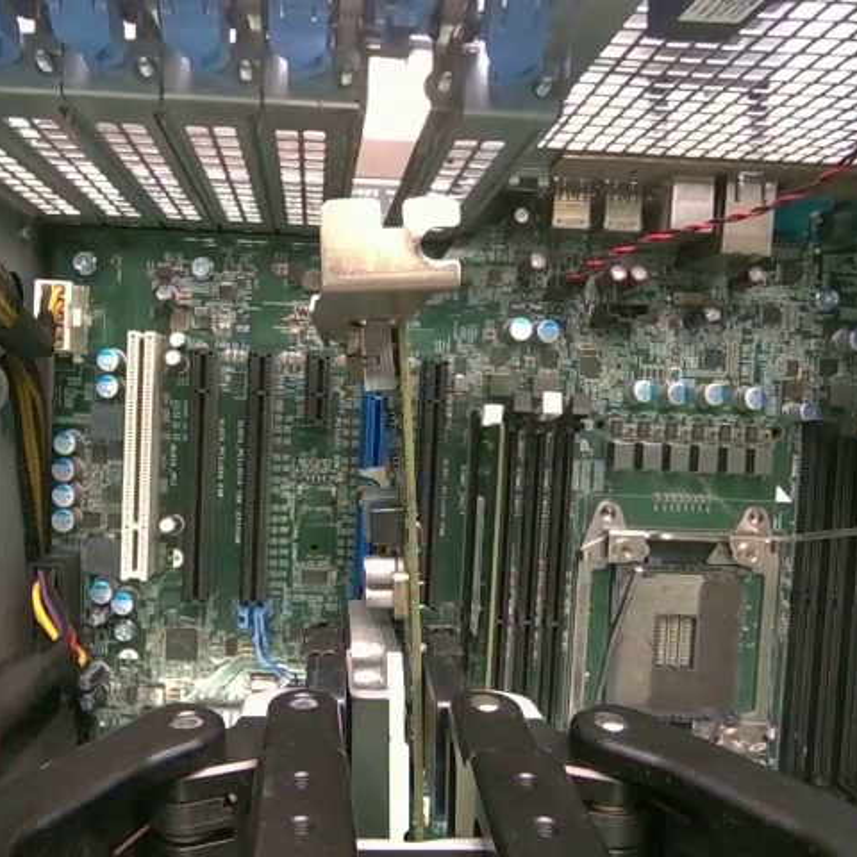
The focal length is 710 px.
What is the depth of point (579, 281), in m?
0.236
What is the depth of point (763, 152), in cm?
21.0
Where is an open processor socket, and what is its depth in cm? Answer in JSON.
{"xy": [677, 627], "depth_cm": 25.9}
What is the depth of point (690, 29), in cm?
12.5
